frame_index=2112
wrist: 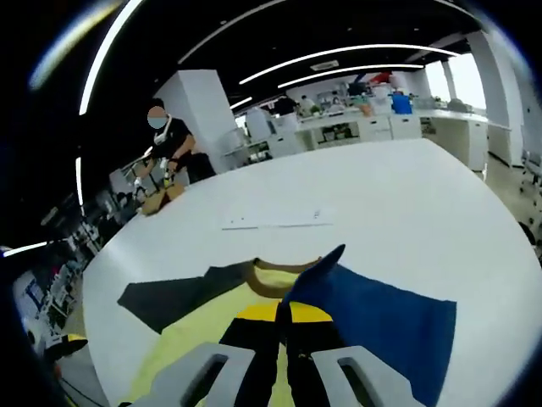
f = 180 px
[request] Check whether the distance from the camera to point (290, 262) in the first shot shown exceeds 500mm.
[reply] no
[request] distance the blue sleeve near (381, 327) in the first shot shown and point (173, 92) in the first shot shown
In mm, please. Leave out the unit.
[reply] 3531
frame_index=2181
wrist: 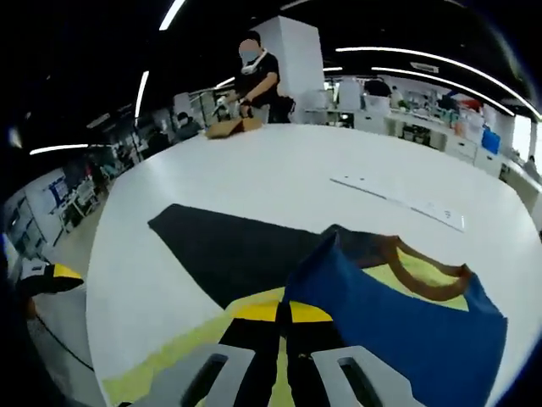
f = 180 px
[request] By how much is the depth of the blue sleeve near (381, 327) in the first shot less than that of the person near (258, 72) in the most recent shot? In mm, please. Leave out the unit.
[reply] 911
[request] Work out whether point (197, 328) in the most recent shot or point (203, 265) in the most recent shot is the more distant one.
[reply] point (203, 265) in the most recent shot
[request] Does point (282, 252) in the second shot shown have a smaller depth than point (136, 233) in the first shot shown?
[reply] yes
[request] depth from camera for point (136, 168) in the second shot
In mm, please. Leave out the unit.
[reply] 1011
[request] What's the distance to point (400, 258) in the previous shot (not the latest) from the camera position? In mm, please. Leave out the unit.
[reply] 203
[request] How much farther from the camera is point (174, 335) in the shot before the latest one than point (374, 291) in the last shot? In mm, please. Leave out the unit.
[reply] 63
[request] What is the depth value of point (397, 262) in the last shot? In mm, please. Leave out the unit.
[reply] 174
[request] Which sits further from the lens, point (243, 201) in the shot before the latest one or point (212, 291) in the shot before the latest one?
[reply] point (243, 201) in the shot before the latest one
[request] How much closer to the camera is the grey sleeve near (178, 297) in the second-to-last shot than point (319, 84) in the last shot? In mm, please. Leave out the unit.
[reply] 2164
